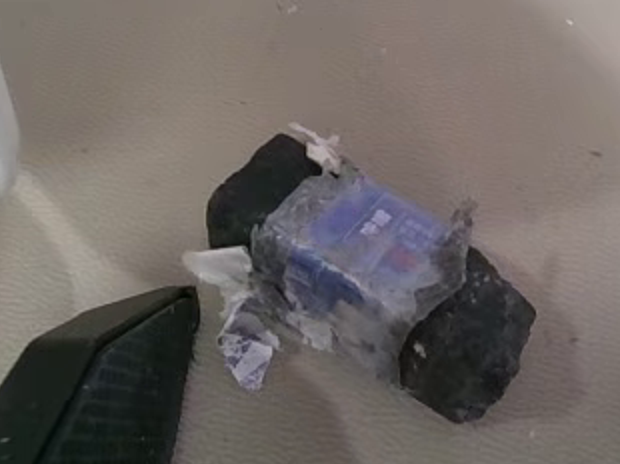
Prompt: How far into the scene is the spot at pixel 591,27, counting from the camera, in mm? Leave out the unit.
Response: 122

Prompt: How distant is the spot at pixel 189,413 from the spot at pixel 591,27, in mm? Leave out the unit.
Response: 84

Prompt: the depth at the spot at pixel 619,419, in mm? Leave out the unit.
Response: 91

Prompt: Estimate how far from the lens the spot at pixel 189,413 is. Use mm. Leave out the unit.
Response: 97

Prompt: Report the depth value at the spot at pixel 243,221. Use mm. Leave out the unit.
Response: 94

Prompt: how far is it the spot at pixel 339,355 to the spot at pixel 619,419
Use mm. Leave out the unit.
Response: 35

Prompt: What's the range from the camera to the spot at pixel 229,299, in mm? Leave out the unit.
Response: 100

